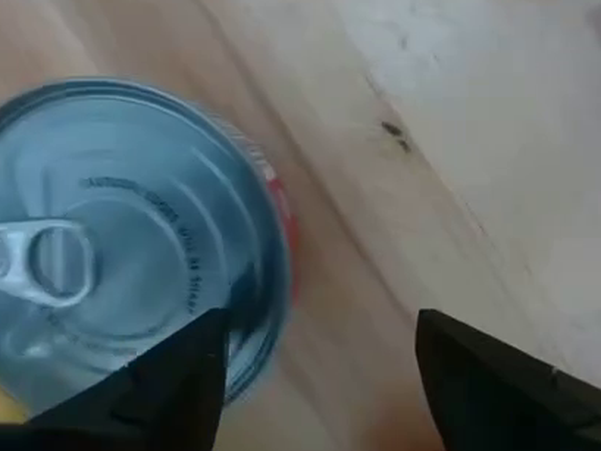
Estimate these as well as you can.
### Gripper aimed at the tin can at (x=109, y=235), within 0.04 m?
no

